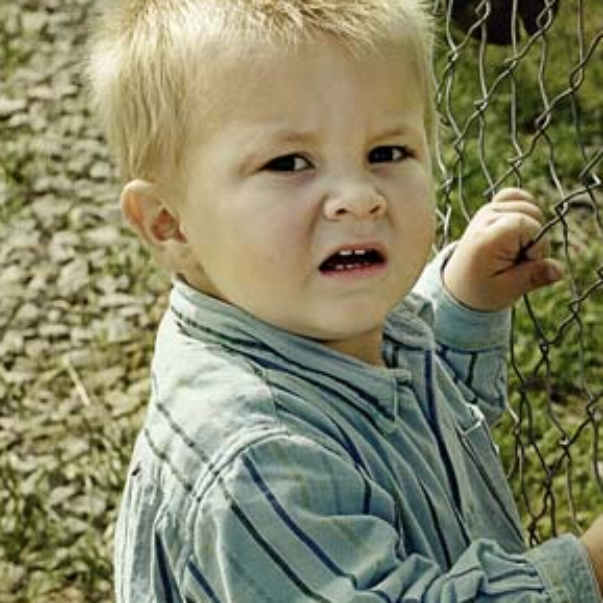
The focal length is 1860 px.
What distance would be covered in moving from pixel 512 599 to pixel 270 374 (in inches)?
11.8

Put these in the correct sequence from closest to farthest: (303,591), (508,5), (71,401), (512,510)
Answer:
(303,591), (512,510), (508,5), (71,401)

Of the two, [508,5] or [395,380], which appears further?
[508,5]

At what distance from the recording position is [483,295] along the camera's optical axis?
1.99 m

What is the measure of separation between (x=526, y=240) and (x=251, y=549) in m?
0.60

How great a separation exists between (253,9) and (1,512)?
193 centimetres

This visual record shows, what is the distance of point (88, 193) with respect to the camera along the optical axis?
4314mm

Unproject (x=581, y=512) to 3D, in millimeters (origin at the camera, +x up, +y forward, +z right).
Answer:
(-373, 3296, 495)

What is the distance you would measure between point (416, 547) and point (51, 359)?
2.26m

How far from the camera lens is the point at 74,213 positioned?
4247 millimetres

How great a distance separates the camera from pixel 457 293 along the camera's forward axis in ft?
6.57

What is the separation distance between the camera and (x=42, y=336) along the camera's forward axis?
393cm

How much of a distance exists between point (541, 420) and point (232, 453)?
2.16m

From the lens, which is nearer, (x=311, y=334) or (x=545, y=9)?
(x=311, y=334)

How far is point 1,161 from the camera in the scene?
4381 millimetres

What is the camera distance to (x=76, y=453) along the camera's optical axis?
360 cm

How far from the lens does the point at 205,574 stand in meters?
1.59

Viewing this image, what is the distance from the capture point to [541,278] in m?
1.98

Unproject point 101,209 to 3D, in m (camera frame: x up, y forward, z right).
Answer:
(0.21, 4.27, -0.46)

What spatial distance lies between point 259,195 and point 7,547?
188cm

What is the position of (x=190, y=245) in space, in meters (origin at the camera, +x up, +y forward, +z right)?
(0.05, 1.73, -0.10)

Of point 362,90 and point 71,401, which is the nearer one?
point 362,90

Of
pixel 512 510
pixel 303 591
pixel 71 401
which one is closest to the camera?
pixel 303 591
